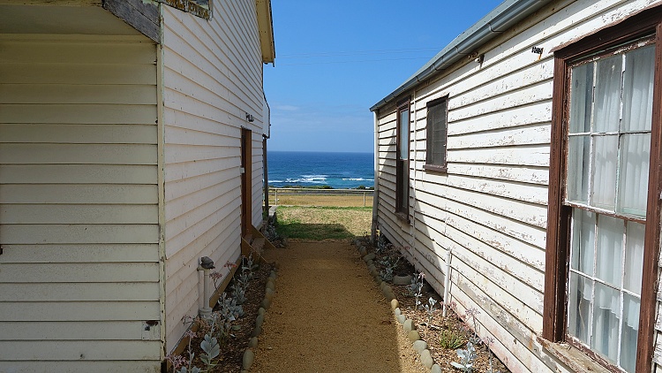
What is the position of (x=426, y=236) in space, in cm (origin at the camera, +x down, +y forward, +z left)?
(72, 673, -138)

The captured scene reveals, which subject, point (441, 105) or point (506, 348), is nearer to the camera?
point (506, 348)

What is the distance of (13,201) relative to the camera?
142 inches

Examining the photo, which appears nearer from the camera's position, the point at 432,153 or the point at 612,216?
the point at 612,216

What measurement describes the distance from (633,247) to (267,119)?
11.6 meters

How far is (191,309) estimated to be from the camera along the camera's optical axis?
4672 millimetres

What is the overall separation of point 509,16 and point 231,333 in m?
4.16

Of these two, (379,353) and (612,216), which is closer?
(612,216)

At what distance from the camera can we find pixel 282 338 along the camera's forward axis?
5.08 metres

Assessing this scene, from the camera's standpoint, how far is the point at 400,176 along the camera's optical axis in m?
8.63

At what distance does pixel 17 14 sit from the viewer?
2836 millimetres

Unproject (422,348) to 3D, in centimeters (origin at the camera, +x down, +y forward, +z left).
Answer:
(158, 456, -89)

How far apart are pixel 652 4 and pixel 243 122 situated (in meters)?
6.78

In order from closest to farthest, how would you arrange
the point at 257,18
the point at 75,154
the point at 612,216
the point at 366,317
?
the point at 612,216
the point at 75,154
the point at 366,317
the point at 257,18

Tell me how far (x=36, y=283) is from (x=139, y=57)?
1.94 metres

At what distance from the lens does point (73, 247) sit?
366 centimetres

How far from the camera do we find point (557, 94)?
3213 mm

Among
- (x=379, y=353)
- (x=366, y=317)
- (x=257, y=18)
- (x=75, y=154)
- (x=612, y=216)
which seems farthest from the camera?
(x=257, y=18)

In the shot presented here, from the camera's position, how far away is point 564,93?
124 inches

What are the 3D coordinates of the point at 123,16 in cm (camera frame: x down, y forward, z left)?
(-102, 281, 125)

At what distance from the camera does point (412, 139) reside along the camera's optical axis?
24.9 feet

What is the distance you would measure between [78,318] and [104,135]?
1.46 m

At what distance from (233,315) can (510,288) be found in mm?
2983
